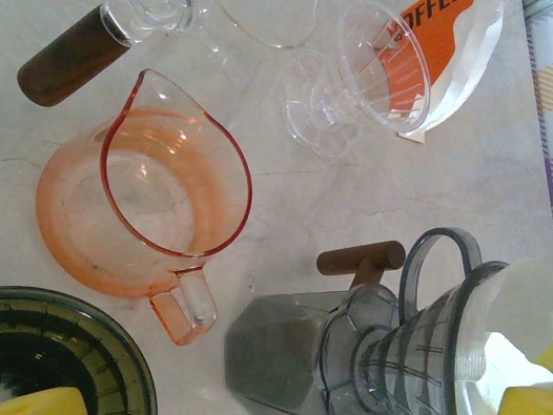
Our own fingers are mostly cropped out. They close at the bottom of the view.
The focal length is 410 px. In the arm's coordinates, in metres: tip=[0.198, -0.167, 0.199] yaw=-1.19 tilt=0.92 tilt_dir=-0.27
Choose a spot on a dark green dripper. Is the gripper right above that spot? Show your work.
Dark green dripper: at (52, 357)
Spot straight below the gripper: (134, 383)
Offset right in the image ≈ -0.026 m
Offset up in the image ≈ 0.010 m
Image right, in the arm's axes = (cos(yaw), sin(yaw)) = (cos(-1.19), sin(-1.19)) = (0.372, -0.928)
Image up, in the arm's axes = (-sin(yaw), cos(yaw)) = (0.928, 0.372)
Move = offset right × image right + offset up × image up = -0.026 × (0.372, -0.928) + 0.010 × (0.928, 0.372) = (0.000, 0.028) m
Goal = tip + move = (0.198, -0.167) + (0.000, 0.028) = (0.198, -0.139) m
Length of the move = √(0.000² + 0.028²) = 0.028 m
Lined up (within 0.02 m)? 0.028 ≥ 0.02, so no
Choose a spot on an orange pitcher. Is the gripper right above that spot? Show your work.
Orange pitcher: at (137, 210)
Spot straight below the gripper: (134, 383)
Offset right in the image ≈ 0.019 m
Offset up in the image ≈ 0.100 m
Image right, in the arm's axes = (cos(yaw), sin(yaw)) = (cos(-1.19), sin(-1.19)) = (0.372, -0.928)
Image up, in the arm's axes = (-sin(yaw), cos(yaw)) = (0.928, 0.372)
Move = offset right × image right + offset up × image up = 0.019 × (0.372, -0.928) + 0.100 × (0.928, 0.372) = (0.100, 0.020) m
Goal = tip + move = (0.198, -0.167) + (0.100, 0.020) = (0.298, -0.147) m
Length of the move = √(0.100² + 0.020²) = 0.102 m
Lined up (within 0.02 m)? 0.102 ≥ 0.02, so no
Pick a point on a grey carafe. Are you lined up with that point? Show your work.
Grey carafe: at (273, 362)
Spot straight below the gripper: (134, 383)
Offset right in the image ≈ 0.087 m
Offset up in the image ≈ 0.006 m
Image right, in the arm's axes = (cos(yaw), sin(yaw)) = (cos(-1.19), sin(-1.19)) = (0.372, -0.928)
Image up, in the arm's axes = (-sin(yaw), cos(yaw)) = (0.928, 0.372)
Move = offset right × image right + offset up × image up = 0.087 × (0.372, -0.928) + 0.006 × (0.928, 0.372) = (0.038, -0.079) m
Goal = tip + move = (0.198, -0.167) + (0.038, -0.079) = (0.236, -0.246) m
Length of the move = √(0.038² + (-0.079)²) = 0.088 m
Lined up (within 0.02 m)? 0.088 ≥ 0.02, so no
